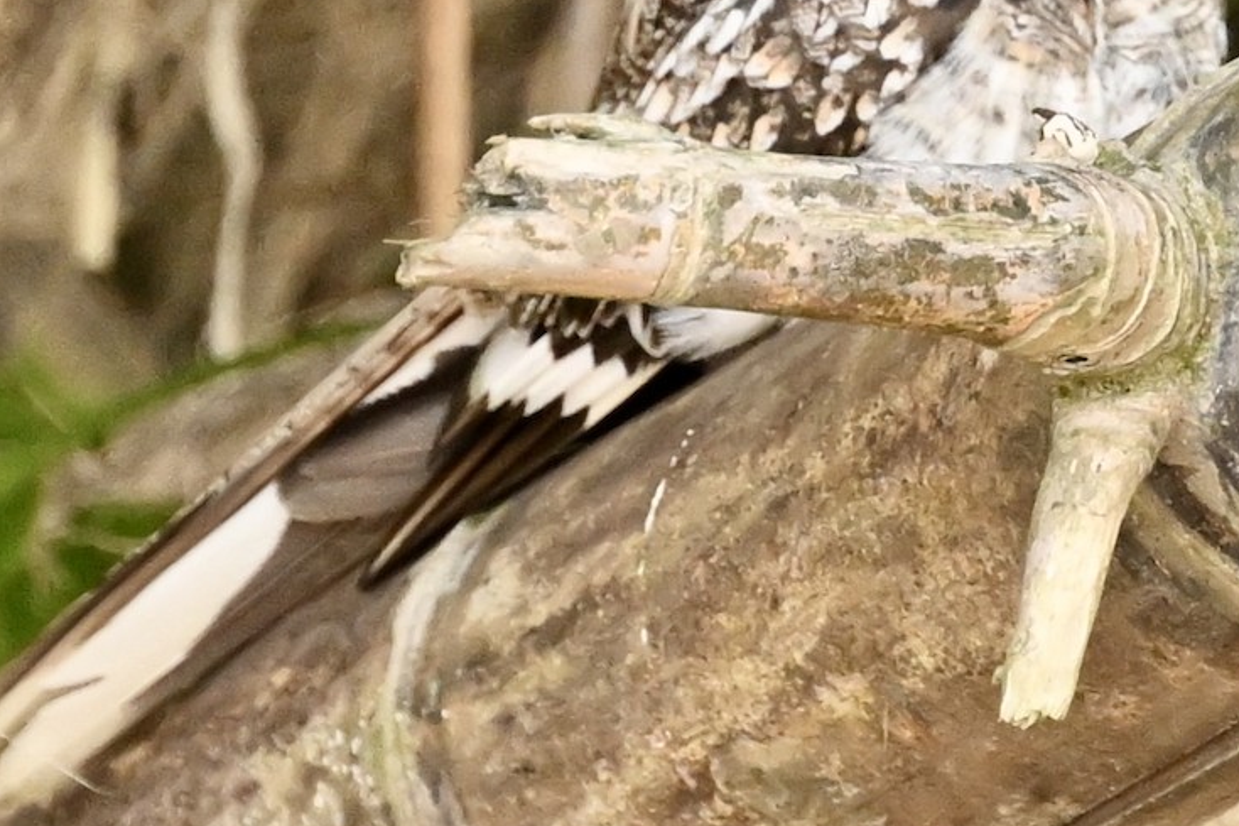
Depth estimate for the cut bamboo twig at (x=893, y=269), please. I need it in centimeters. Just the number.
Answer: 62.2
